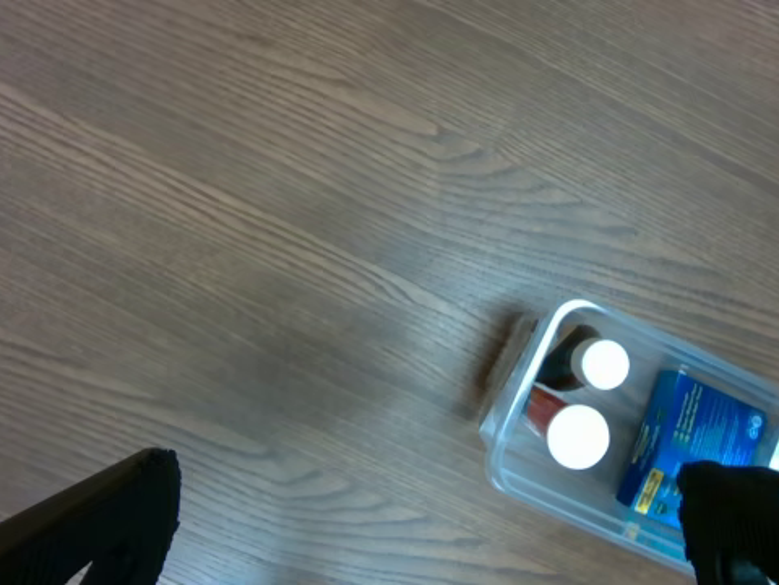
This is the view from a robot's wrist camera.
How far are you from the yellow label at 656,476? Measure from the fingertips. Roughly 35.7 cm
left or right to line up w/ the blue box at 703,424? Right
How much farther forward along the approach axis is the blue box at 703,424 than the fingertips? Roughly 24.7 cm
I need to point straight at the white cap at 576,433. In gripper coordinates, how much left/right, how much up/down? Right: 8.0 cm, down: 12.0 cm
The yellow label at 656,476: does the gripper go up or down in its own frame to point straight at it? Down
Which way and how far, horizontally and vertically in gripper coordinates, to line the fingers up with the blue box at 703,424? Right: 21.0 cm, down: 19.5 cm
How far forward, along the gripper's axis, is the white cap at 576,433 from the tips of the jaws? Roughly 15.1 cm
